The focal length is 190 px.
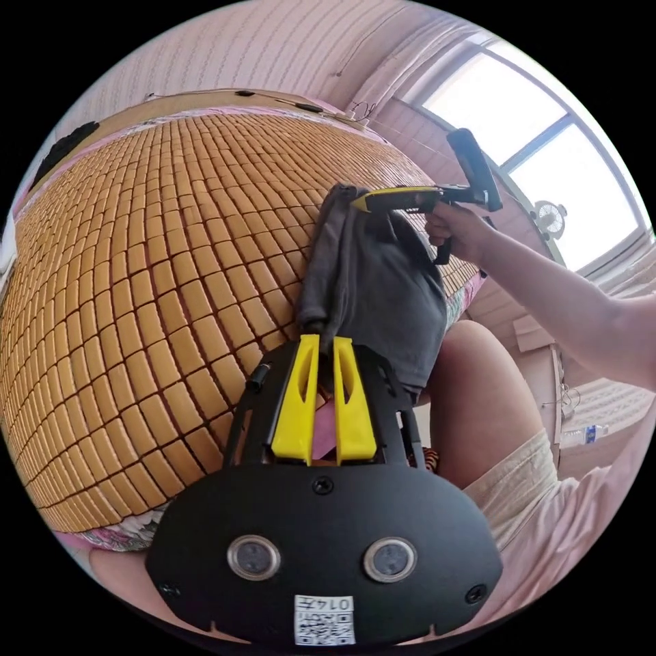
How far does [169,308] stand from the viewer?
0.149 metres

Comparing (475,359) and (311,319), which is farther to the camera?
(475,359)

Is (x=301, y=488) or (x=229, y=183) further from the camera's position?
(x=229, y=183)

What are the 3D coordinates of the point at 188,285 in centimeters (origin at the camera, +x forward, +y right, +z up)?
(16.4, -14.8, 4.9)

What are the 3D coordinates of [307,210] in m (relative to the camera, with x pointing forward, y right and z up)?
(0.275, -0.038, 0.199)

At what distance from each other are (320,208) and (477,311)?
1942 mm

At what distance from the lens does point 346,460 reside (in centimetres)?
6.0

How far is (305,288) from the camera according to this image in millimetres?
205

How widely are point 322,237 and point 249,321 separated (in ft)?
0.465

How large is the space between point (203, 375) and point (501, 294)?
203.8 cm

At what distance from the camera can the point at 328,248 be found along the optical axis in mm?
228

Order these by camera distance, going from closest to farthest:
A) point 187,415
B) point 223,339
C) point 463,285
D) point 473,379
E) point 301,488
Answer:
point 301,488
point 187,415
point 223,339
point 473,379
point 463,285

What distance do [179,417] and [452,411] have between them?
1.261ft

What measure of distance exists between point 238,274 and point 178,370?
0.118 metres

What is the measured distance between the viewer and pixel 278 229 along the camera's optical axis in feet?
0.782

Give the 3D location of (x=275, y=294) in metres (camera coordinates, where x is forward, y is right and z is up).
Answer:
(0.203, -0.061, 0.043)

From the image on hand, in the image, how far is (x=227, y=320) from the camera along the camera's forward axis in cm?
17.2

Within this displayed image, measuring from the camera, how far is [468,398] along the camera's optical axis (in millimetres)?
272

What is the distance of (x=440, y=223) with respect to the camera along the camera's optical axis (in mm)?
232

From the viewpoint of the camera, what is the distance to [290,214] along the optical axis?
0.257 m

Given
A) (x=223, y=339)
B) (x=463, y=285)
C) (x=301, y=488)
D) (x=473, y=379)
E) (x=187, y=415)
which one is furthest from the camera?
(x=463, y=285)

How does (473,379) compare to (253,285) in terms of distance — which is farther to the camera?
(473,379)

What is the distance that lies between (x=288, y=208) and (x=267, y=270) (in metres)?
0.136
